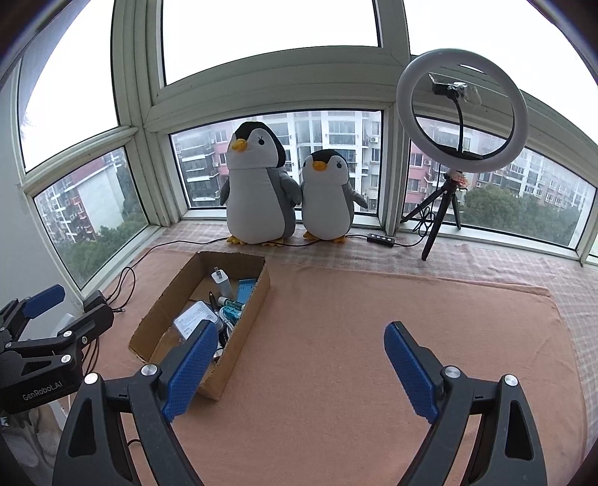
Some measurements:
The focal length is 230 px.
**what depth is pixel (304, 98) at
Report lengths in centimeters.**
Pixel (304, 98) sits about 42.1 cm away.

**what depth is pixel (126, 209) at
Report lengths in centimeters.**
Pixel (126, 209) sits about 59.1 cm away.

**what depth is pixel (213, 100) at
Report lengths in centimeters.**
Pixel (213, 100) sits about 44.5 cm away.

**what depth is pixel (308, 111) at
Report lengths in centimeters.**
Pixel (308, 111) sits about 47.5 cm away.

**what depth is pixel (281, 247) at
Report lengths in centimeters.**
Pixel (281, 247) sits about 56.8 cm away.

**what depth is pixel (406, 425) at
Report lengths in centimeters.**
Pixel (406, 425) sits about 22.3 cm away.

